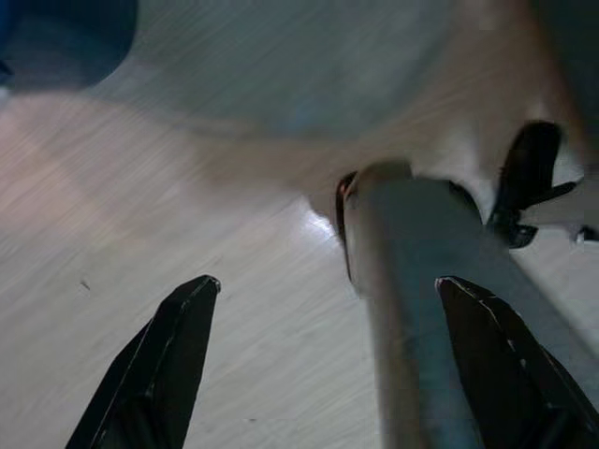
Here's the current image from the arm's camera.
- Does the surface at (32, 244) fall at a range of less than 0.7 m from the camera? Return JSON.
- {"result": true}
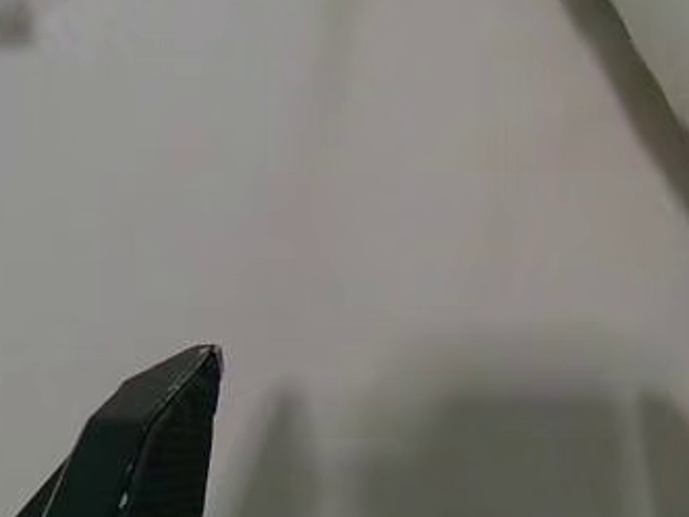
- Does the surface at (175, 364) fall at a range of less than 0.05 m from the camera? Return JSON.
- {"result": false}
